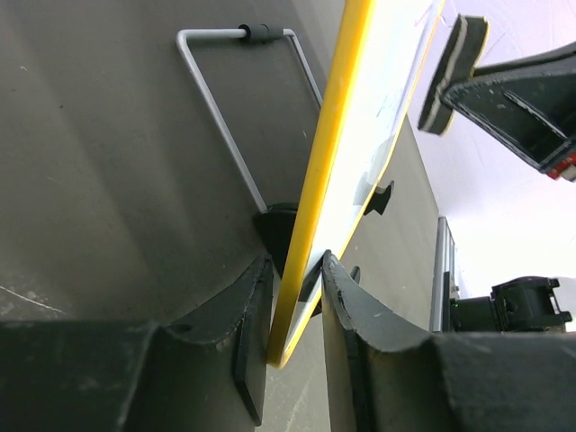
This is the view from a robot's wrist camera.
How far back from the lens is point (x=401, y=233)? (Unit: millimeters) 460
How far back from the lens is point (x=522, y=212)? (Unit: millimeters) 752
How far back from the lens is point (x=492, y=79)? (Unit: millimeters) 214
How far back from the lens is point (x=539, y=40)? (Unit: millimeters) 617
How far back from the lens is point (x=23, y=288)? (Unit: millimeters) 95
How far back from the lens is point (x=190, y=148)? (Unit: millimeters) 162
